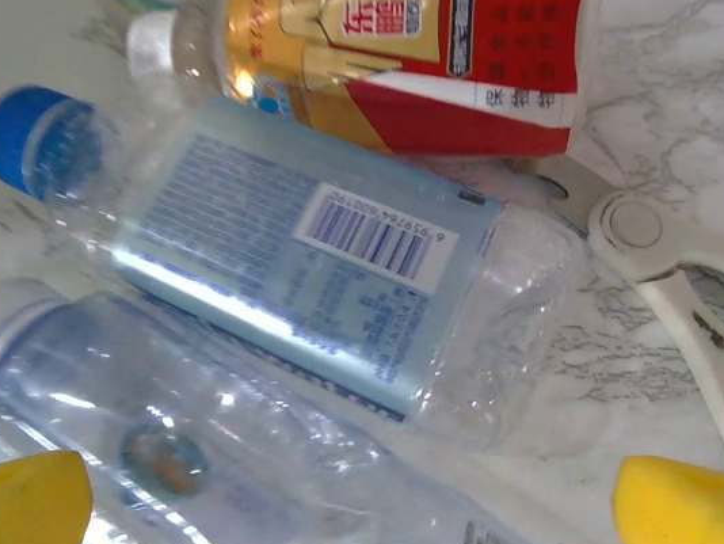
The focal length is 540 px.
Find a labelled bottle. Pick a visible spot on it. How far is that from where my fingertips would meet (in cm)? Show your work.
Where the fingertips would meet: at (351, 481), depth ≈ 9.3 cm
Labelled bottle: at (407, 290), depth ≈ 10.9 cm
Ahead = object depth − fingertip depth = 10.9 − 9.3 = 1.6 cm
Right of the fingertips ≈ 1.1 cm
Down from the fingertips ≈ -3.3 cm
Straight-line distance = √(ahead² + right² + down²) = √(1.6² + 1.1² + (-3.3)²) = 3.8 cm
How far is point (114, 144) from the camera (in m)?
0.14
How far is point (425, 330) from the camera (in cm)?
10.7
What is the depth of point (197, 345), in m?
0.12
